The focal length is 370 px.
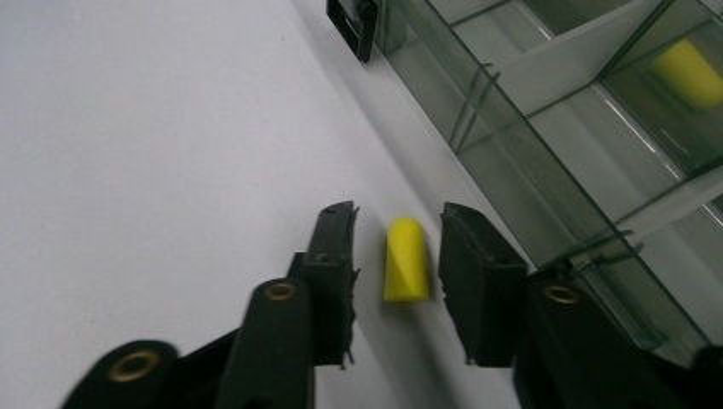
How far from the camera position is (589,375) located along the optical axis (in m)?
0.047

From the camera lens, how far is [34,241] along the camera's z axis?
0.119 meters

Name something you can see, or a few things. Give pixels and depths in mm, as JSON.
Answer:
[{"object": "small yellow plug", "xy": [404, 259], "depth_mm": 105}]

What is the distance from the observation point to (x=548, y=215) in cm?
8.8

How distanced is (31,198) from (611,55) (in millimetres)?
200

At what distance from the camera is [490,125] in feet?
0.307

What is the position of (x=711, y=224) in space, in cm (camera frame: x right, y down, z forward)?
(11.2, 0.6, 11.7)

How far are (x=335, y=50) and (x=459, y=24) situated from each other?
51mm

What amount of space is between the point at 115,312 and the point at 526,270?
4.53 inches

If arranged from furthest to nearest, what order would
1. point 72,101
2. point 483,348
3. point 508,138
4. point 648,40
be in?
point 72,101 > point 648,40 > point 508,138 > point 483,348

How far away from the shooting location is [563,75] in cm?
11.5

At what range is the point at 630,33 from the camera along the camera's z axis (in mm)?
112

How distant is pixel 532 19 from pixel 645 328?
0.401 ft

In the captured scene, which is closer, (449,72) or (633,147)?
(449,72)

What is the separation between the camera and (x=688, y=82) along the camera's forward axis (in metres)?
0.110

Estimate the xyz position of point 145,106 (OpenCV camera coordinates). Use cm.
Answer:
(-8.0, -3.6, 13.6)

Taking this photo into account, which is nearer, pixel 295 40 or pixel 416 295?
pixel 416 295

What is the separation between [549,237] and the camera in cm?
9.3
